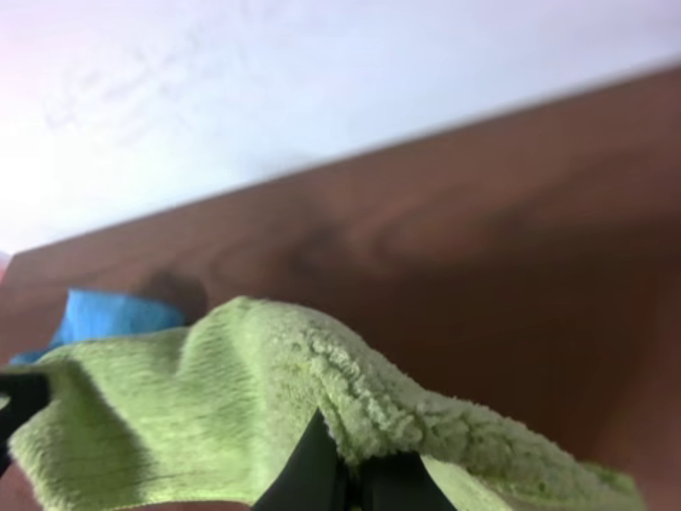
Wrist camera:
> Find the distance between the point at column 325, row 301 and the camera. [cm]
About 39.0 centimeters.
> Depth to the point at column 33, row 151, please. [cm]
About 63.6 centimeters.
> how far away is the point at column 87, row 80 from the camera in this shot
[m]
About 0.487 meters.
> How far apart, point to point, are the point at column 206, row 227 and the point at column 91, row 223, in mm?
About 322 millimeters.
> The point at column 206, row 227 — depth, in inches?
About 21.7 inches.
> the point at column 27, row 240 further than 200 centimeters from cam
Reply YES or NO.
NO.
